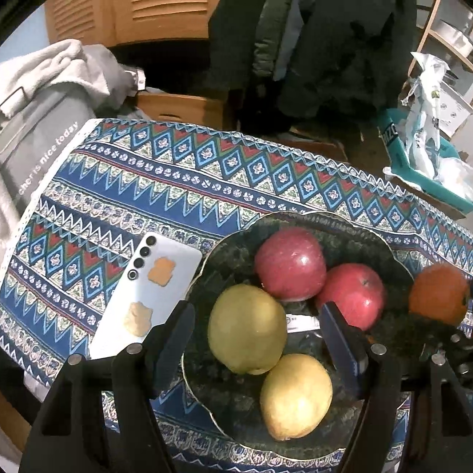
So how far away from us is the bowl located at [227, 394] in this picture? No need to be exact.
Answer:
Measured from the camera, the bowl located at [227, 394] is 7 inches away.
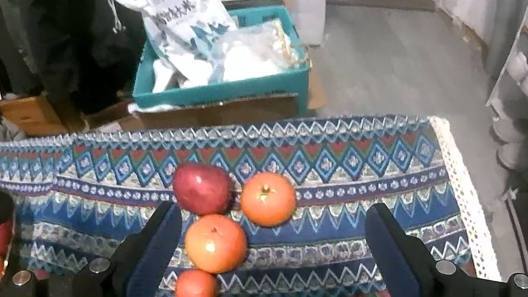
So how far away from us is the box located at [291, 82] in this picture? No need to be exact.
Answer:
Measured from the camera, the box located at [291, 82] is 22 inches away.
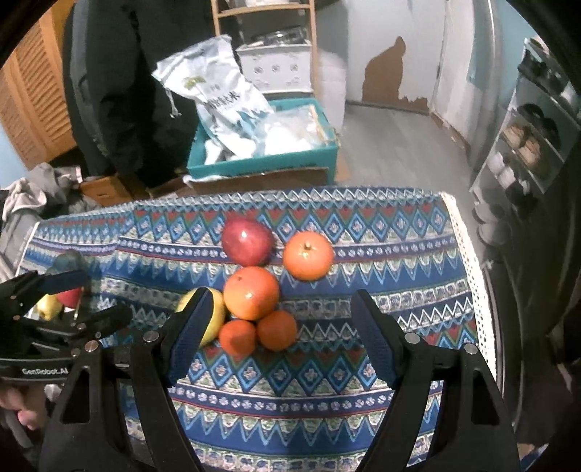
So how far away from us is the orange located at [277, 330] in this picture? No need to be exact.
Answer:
Measured from the camera, the orange located at [277, 330] is 9 inches away.
